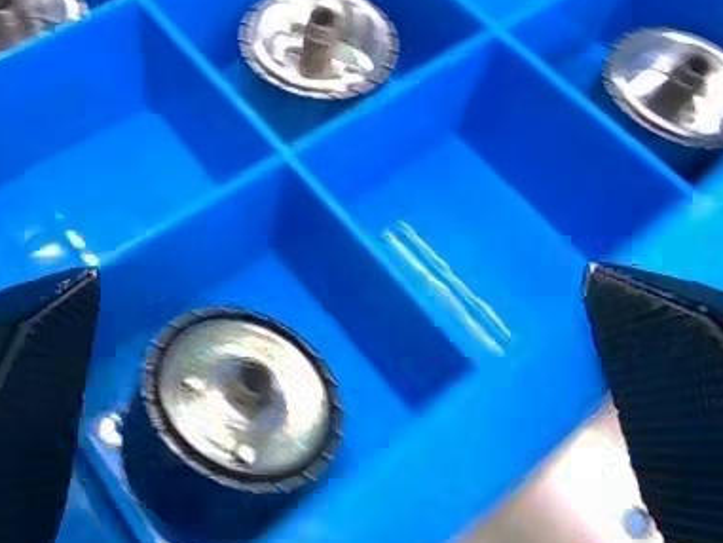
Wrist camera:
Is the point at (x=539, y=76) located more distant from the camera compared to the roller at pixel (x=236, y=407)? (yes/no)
Yes
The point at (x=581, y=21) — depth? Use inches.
7.3 in
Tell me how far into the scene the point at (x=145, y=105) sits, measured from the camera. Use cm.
17.3 cm
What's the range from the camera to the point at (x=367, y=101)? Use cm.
14.8 cm
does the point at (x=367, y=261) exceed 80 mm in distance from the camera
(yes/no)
Yes
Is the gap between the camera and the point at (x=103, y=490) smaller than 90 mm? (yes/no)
No
